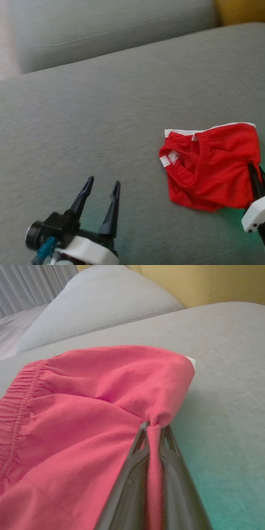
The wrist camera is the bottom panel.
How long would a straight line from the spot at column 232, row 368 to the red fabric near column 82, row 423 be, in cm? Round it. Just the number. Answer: 17
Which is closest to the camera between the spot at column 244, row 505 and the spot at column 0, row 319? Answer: spot at column 244, row 505
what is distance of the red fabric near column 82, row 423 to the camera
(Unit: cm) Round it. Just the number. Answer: 11
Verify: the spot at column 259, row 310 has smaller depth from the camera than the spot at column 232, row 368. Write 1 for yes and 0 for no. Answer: 0
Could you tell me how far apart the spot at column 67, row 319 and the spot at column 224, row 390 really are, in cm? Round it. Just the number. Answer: 59
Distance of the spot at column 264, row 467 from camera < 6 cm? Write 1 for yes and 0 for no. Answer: 0
